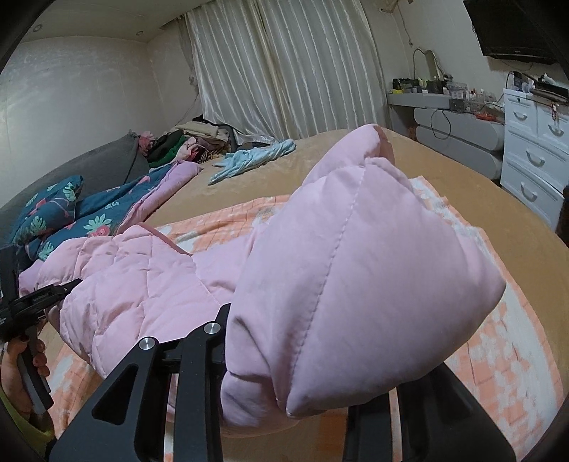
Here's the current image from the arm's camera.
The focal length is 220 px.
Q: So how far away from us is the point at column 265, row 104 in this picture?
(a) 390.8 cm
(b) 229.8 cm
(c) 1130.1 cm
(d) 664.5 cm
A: b
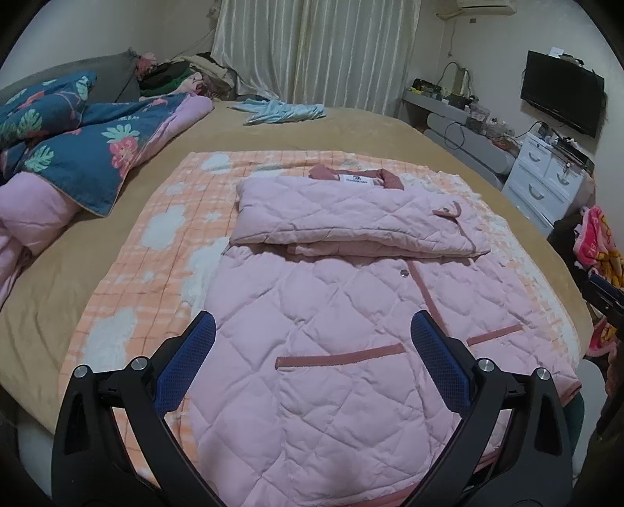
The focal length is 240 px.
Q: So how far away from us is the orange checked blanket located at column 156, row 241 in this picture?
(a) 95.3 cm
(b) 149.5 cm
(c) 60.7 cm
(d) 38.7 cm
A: d
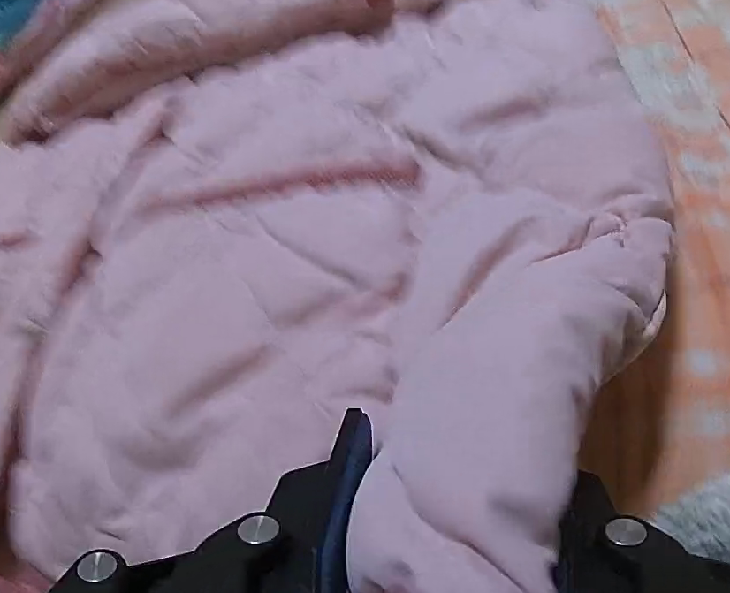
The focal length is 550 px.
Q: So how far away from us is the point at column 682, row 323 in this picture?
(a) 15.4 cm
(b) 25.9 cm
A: a
